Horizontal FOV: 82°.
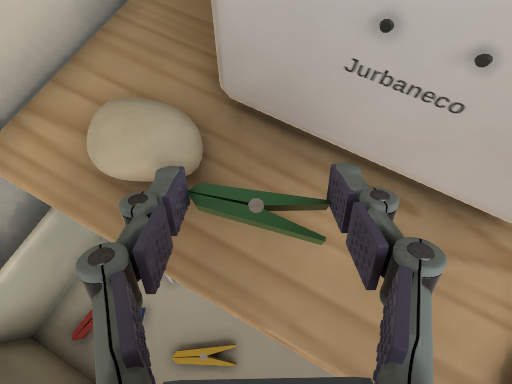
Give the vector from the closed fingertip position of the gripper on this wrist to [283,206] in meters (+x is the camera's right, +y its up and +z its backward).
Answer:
(0.013, -0.005, -0.009)

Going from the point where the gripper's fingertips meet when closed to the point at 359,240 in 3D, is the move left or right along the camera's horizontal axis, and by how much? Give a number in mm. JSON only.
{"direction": "right", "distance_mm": 38}

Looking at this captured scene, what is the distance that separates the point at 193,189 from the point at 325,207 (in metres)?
0.068

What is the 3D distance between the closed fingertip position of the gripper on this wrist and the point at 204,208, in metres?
0.029

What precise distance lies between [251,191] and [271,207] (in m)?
0.013

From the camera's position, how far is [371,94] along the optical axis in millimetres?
164

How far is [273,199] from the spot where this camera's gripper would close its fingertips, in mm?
11

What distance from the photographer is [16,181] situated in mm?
232

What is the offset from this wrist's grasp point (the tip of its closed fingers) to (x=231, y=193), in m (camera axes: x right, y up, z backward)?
(-0.014, 0.002, -0.009)

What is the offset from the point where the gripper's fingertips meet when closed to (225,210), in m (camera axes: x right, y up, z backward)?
(-0.016, -0.006, -0.006)

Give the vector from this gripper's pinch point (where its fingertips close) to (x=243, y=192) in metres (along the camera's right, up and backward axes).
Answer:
(-0.007, 0.003, -0.009)

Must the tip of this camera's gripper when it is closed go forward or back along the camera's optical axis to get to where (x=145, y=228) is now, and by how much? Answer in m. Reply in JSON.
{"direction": "back", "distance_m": 0.036}

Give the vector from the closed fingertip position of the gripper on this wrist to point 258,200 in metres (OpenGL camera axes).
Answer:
(0.000, -0.001, -0.007)

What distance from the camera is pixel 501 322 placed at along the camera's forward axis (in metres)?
0.192

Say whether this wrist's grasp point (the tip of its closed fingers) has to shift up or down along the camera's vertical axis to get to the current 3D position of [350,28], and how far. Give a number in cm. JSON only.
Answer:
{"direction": "up", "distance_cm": 8.1}

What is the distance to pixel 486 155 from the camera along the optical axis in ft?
0.525

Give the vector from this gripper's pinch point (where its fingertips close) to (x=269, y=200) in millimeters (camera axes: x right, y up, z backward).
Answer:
(6, -1, -7)

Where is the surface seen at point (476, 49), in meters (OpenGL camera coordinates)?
(0.091, 0.059, -0.122)

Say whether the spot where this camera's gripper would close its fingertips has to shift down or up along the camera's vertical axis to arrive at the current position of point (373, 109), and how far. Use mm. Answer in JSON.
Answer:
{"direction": "up", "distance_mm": 51}
